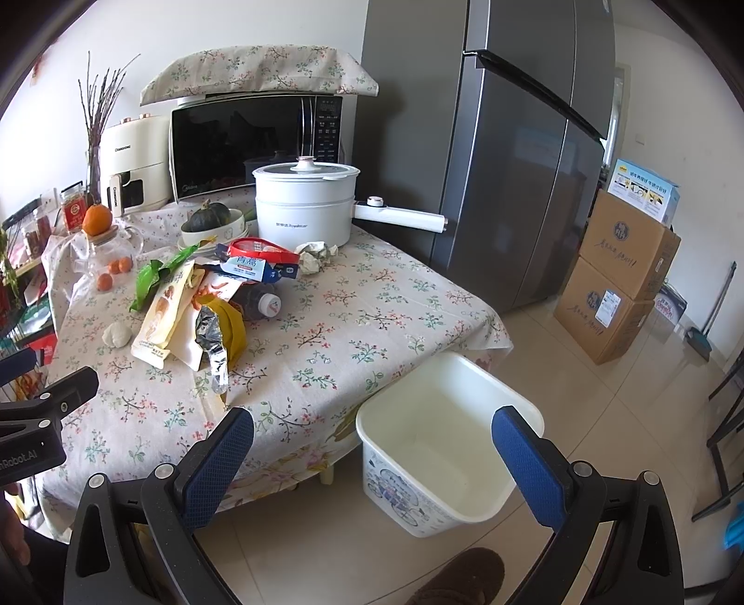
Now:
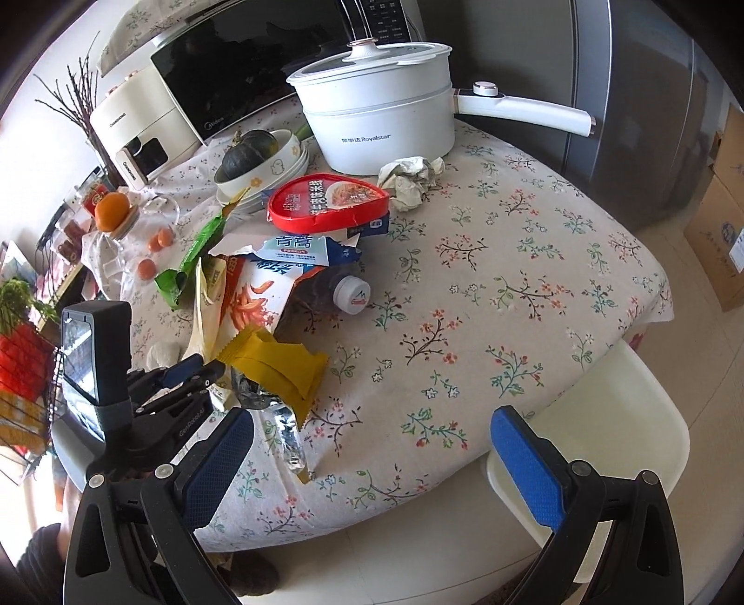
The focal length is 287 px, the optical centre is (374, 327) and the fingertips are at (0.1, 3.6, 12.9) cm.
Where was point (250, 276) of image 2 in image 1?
[212, 280]
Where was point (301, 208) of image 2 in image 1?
[249, 250]
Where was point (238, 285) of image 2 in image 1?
[202, 284]
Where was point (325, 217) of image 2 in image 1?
[265, 254]
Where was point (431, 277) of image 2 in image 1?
[318, 308]
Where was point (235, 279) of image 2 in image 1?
[201, 280]
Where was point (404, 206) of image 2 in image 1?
[307, 271]
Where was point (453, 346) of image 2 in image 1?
[328, 339]
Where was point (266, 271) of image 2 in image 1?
[224, 277]
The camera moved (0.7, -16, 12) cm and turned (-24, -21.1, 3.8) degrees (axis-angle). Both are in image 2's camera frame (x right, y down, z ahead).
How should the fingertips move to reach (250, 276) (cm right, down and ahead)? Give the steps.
In image 1: (212, 280)
Lens distortion: large, but it mostly cancels out here
Corrected for the turn = (212, 280) rotated by (24, 21.1, -3.8) degrees = (312, 163)
Parallax in y = 163 - 276 = -113 px
Pixels from centre = 163 - 327 = -164 px
Depth = (focal length · move down - pixels from centre · move ahead) / parallax = (287 · (-16) - (-164) · 12) / (-113) = (-4592 - (-1968)) / (-113) = -2624 / (-113) = 23.2 cm
Right of the camera ≈ -10.8 cm
Down from the camera ≈ -4.5 cm
From the fingertips = (right, down, depth) - fingertips = (-10.8, -4.5, 23.2) - (0.1, 3.6, 12.9) = (-10.9, -8.1, 10.3) cm
Between the fingers? no
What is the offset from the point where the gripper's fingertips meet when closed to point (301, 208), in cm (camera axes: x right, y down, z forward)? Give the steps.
In image 1: (249, 250)
Lens distortion: small
Corrected for the turn = (249, 250) rotated by (24, 21.1, -3.8) degrees = (340, 118)
Parallax in y = 118 - 208 = -90 px
Pixels from centre = 118 - 327 = -209 px
Depth = (focal length · move down - pixels from centre · move ahead) / parallax = (287 · (-16) - (-209) · 12) / (-90) = (-4592 - (-2508)) / (-90) = -2084 / (-90) = 23.2 cm
Right of the camera ≈ -6.4 cm
Down from the camera ≈ -10.5 cm
From the fingertips = (right, down, depth) - fingertips = (-6.4, -10.5, 23.2) - (0.1, 3.6, 12.9) = (-6.5, -14.1, 10.3) cm
Between the fingers? no
